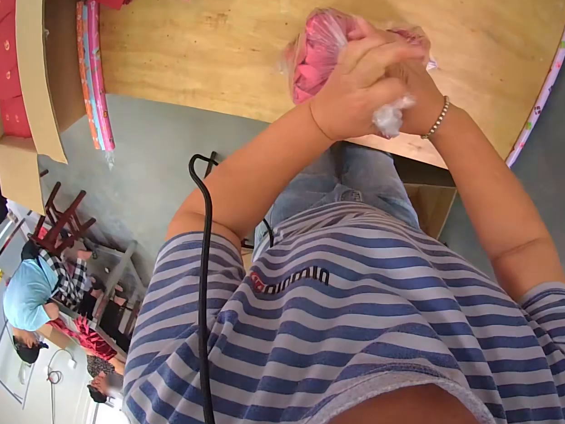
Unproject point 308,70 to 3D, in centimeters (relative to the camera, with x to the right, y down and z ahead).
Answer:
(2.9, -18.1, 32.6)

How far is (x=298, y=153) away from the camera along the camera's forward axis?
0.990 ft

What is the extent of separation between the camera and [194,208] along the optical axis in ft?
1.040

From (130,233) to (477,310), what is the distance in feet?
7.062

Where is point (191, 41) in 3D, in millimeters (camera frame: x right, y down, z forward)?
(-233, -391, 547)

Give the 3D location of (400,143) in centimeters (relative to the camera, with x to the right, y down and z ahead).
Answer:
(30.5, -17.8, 66.8)

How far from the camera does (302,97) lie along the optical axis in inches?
13.93

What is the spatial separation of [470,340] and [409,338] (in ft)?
0.160

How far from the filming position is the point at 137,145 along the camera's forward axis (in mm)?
1382

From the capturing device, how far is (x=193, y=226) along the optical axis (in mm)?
319

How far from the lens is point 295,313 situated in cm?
17.9

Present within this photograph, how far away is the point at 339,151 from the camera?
723 mm

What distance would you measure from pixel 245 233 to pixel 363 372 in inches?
8.97

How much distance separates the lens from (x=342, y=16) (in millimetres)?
273

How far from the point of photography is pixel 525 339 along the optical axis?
0.133 meters

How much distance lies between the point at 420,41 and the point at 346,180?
440mm

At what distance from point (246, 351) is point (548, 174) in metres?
0.871
